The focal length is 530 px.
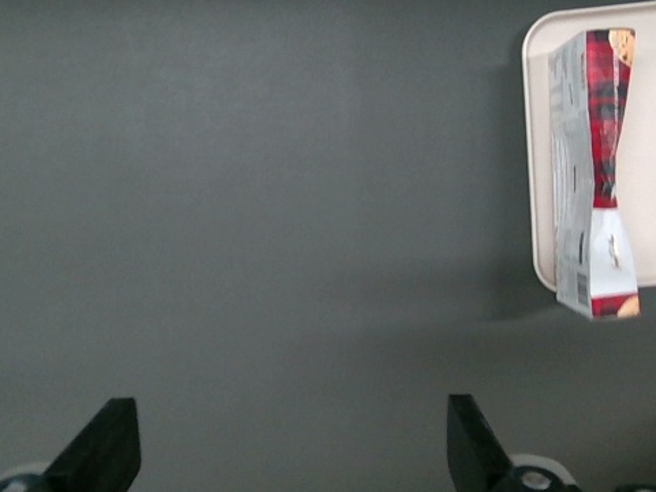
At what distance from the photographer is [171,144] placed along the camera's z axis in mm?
508

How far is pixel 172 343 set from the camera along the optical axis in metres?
0.541

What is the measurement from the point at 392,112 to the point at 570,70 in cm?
15.7

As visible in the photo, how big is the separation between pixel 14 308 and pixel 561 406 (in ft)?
1.856

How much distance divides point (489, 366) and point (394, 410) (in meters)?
0.107

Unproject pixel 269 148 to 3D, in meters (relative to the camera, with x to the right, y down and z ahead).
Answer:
(-0.056, -0.094, 0.508)

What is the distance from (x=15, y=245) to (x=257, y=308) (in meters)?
0.250

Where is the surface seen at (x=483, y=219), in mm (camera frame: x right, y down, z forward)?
(151, -26, 516)

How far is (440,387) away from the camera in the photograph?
0.543 meters

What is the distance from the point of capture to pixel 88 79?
50.0 centimetres

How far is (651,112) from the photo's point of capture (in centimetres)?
49.5

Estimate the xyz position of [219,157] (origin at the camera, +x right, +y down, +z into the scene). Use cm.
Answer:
(-10.5, -8.5, 51.0)

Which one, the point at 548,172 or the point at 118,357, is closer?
the point at 548,172

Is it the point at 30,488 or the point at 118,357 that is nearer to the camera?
the point at 30,488

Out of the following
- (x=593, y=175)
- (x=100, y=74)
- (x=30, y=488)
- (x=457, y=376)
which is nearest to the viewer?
(x=30, y=488)

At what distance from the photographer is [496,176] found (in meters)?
0.509

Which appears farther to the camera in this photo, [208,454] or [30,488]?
[208,454]

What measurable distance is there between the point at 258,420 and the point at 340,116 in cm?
31.8

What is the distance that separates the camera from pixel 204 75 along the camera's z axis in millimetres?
498

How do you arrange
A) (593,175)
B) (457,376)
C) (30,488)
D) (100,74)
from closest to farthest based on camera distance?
(30,488) → (593,175) → (100,74) → (457,376)

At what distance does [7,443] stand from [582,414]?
600 mm

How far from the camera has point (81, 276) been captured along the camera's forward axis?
0.531 metres

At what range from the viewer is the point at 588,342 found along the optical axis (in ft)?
1.748
